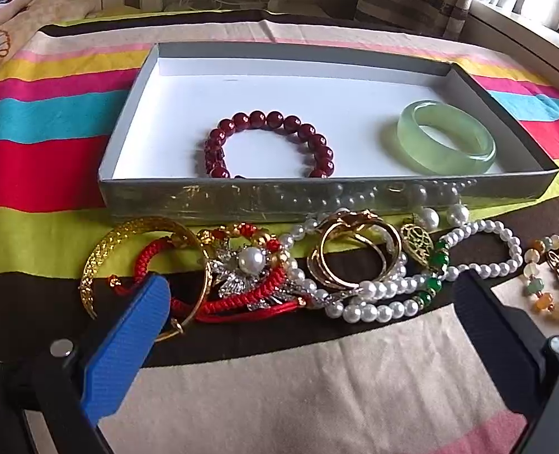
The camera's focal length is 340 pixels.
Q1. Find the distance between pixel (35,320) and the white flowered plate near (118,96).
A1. no white flowered plate visible

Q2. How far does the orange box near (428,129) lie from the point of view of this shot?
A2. not in frame

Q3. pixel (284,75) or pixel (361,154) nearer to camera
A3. pixel (361,154)

